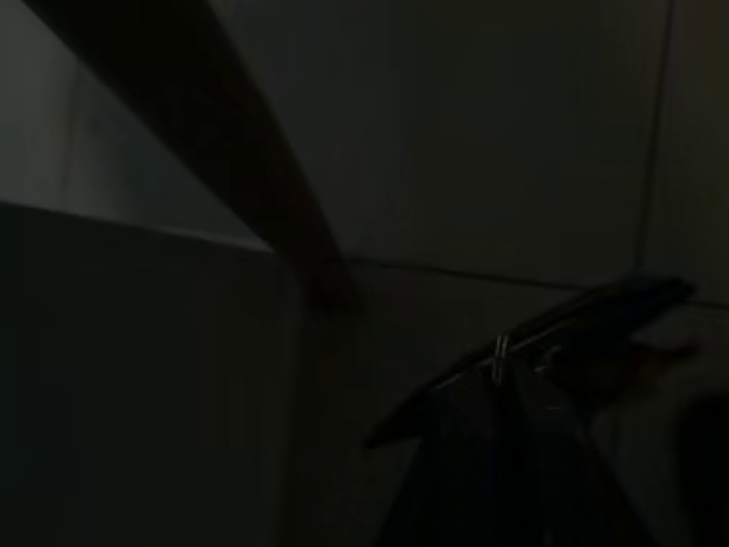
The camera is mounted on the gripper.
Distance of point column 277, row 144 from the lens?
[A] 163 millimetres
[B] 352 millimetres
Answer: [B]
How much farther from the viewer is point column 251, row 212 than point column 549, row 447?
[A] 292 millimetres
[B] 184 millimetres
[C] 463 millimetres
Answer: [A]
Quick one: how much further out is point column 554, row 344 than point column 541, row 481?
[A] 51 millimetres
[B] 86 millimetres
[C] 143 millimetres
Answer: [A]
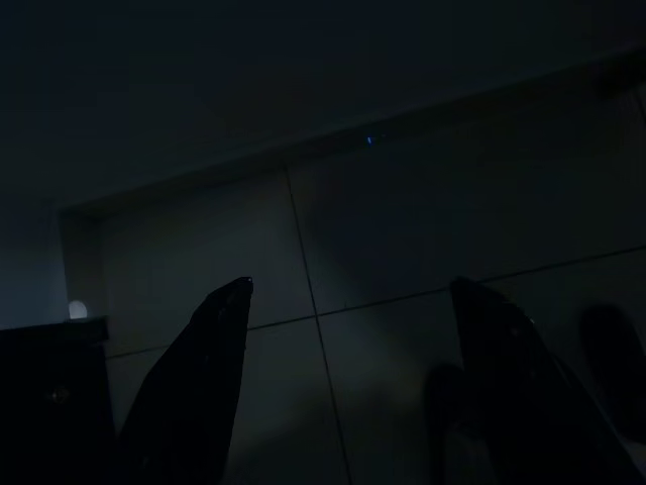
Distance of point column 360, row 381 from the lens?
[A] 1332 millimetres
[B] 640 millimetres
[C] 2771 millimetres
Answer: [B]
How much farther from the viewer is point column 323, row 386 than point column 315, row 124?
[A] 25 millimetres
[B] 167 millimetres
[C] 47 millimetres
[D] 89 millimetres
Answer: [D]
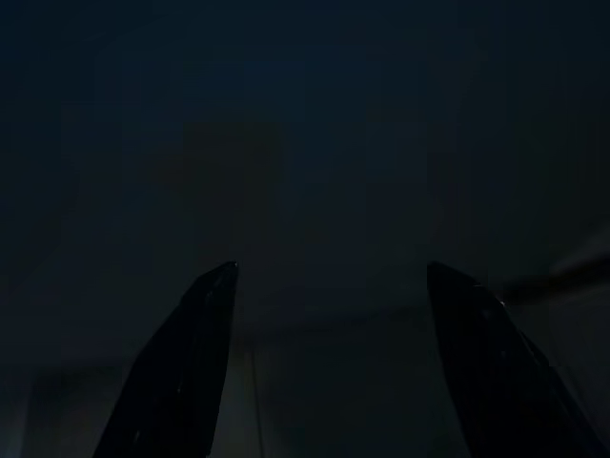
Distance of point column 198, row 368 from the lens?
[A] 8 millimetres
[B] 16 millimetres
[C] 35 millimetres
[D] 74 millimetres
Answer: [D]
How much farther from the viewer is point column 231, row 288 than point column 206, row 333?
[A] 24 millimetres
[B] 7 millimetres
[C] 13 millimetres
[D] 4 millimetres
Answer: [A]
